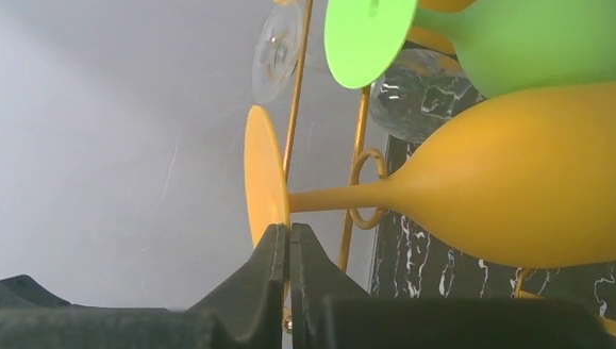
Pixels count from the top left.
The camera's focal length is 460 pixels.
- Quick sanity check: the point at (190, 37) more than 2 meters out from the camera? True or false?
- False.
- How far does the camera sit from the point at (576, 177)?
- About 0.131 meters.
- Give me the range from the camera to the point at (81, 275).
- About 0.596 meters.
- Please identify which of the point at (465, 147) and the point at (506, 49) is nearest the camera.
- The point at (465, 147).
